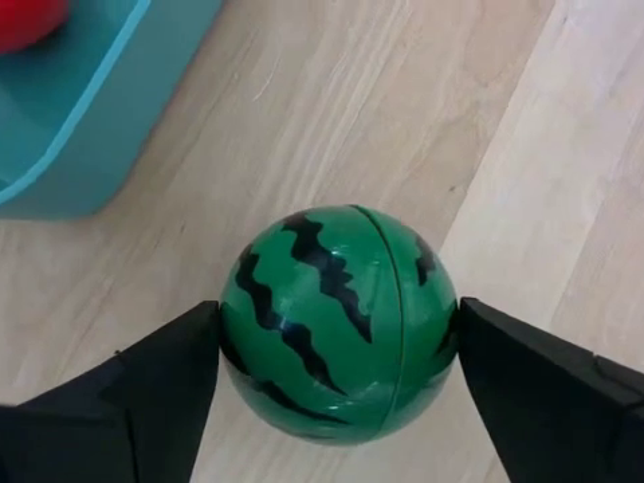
striped green watermelon visible ... Y
